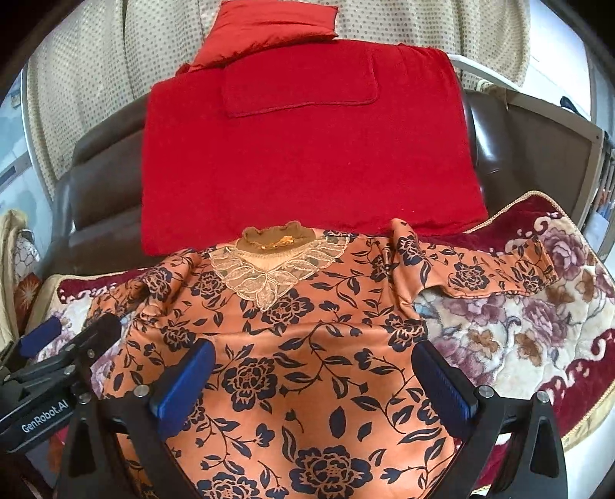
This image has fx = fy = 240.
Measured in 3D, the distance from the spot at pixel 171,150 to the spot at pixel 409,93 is 58.3 cm.
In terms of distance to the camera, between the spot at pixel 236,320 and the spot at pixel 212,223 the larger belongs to the spot at pixel 212,223.
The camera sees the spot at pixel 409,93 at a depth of 41.3 cm.
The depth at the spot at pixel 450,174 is 44.7 cm.
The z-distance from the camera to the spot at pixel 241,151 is 45.6 cm.
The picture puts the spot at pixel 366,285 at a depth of 35.2 cm.
